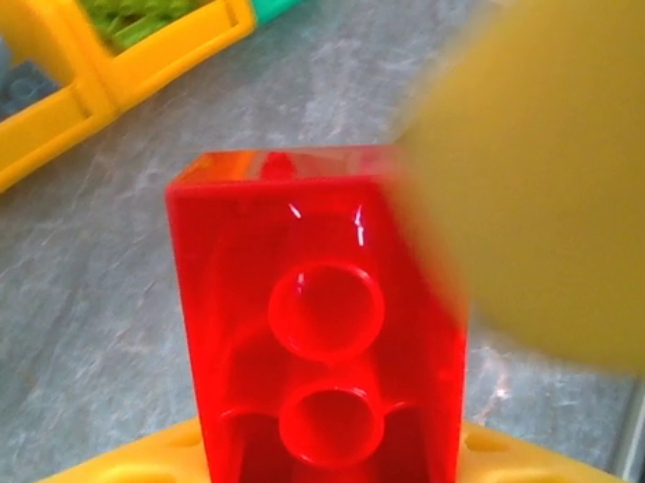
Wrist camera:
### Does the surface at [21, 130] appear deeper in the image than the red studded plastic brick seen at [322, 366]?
Yes.

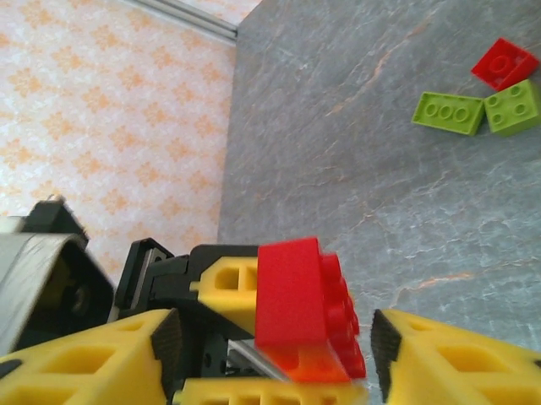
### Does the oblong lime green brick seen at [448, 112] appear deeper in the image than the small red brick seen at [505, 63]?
Yes.

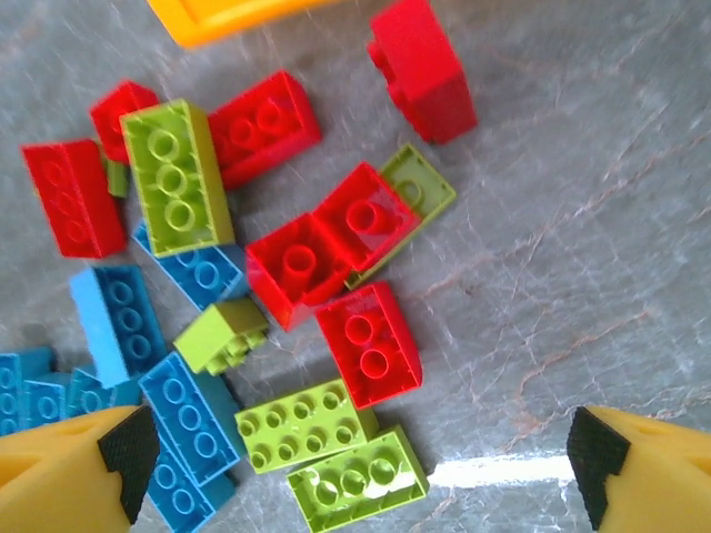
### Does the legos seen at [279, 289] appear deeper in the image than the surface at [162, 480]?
No.

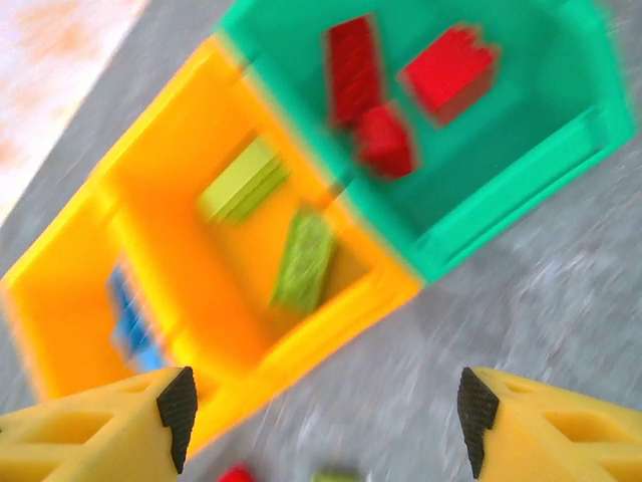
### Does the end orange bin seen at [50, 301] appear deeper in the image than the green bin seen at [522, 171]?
Yes.

